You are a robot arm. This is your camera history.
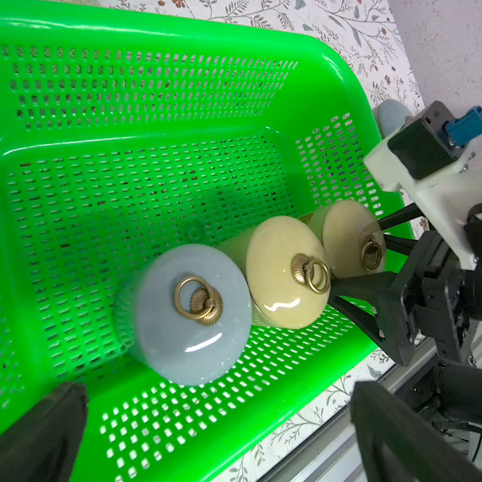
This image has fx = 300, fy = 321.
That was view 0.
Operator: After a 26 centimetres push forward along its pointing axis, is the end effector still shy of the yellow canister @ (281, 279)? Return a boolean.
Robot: false
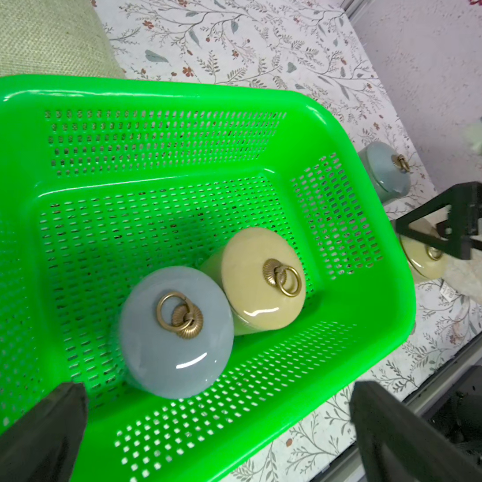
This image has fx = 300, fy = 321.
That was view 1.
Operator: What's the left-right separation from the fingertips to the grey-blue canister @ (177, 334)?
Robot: 3.3 centimetres left
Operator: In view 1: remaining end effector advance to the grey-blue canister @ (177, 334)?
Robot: 7.5 centimetres
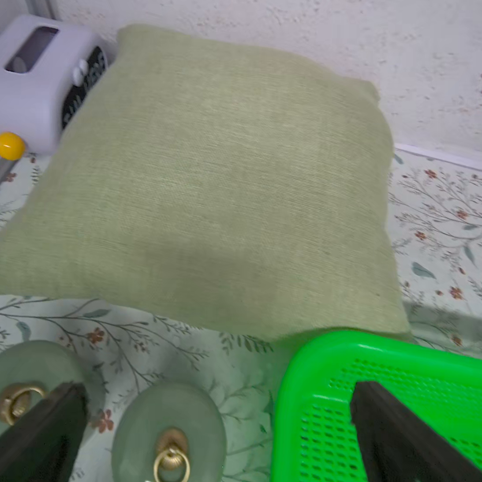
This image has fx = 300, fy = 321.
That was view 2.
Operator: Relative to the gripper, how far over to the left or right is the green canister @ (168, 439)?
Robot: 4.1 centimetres left
